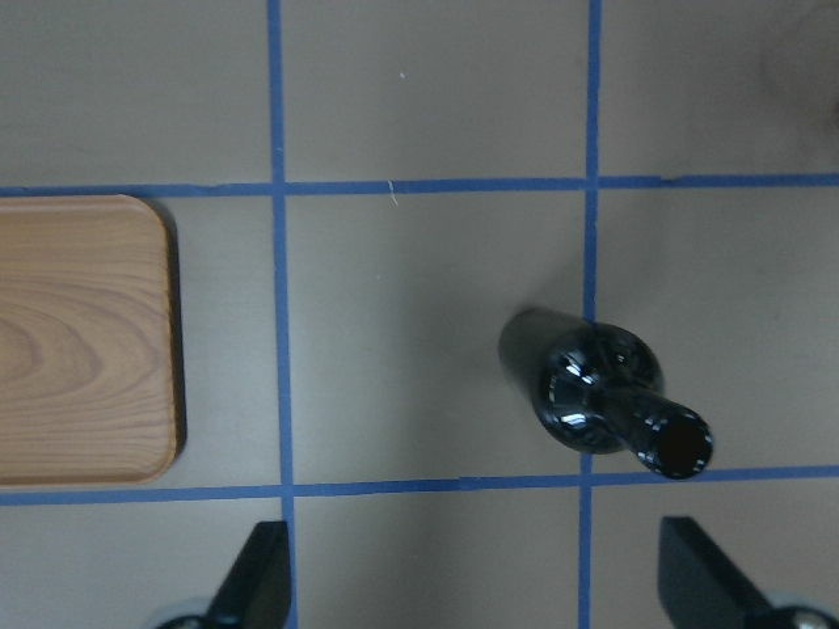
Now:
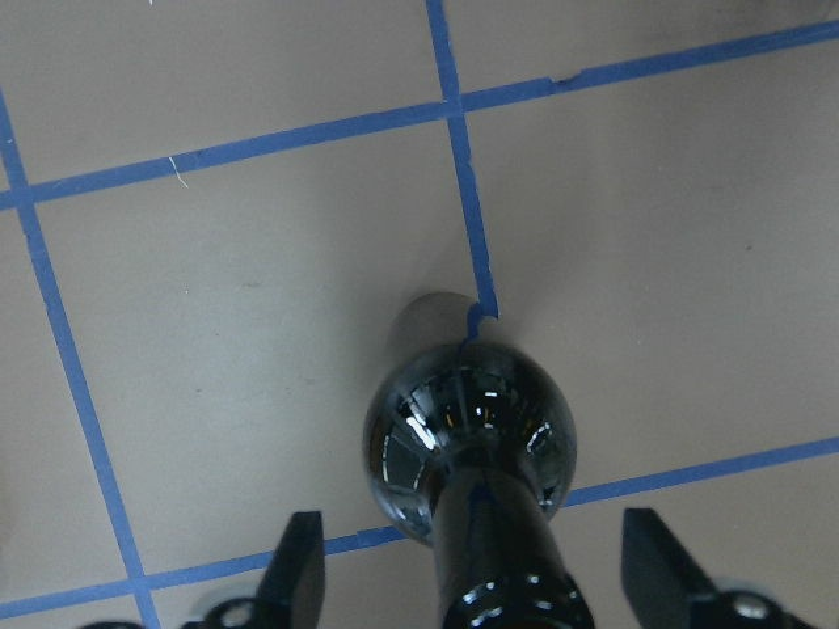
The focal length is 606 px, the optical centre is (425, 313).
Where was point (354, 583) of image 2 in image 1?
[449, 518]
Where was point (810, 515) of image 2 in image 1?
[791, 524]
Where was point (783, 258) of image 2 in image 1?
[798, 330]
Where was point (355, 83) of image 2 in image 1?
[528, 155]
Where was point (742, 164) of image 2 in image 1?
[780, 259]
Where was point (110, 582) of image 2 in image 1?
[266, 485]
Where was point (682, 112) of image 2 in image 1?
[745, 215]
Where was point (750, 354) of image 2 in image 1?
[766, 394]
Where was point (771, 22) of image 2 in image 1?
[814, 167]
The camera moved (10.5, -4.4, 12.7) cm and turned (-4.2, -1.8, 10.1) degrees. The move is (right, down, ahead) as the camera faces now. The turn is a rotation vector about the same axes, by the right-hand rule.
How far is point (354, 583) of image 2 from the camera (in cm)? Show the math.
Match in image 1: (449, 518)
Lens distortion: small
With the camera's turn undone = (449, 518) rotated by (4.2, 1.8, -10.1) degrees = (498, 461)
Disparity in x = 498 - 354 = 144 px
Pixels from centre = 498 - 425 = 73 px
Depth = (focal length × move right - pixels from centre × move ahead) / disparity = (606 × 10.5 - 73 × 12.7) / 144 = (6363 - 927.1) / 144 = 5435.9 / 144 = 37.7 cm
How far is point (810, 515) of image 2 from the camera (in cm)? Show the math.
Match in image 1: (791, 524)
Lens distortion: small
With the camera's turn undone = (791, 524) rotated by (4.2, 1.8, -10.1) degrees = (838, 411)
Disparity in y = 411 - 515 = -104 px
Pixels from centre = 411 - 313 = 98 px
Depth = (focal length × move down - pixels from centre × move ahead) / disparity = (606 × (-4.4) - 98 × 12.7) / (-104) = (-2666.4 - 1244.6) / (-104) = -3911 / (-104) = 37.6 cm
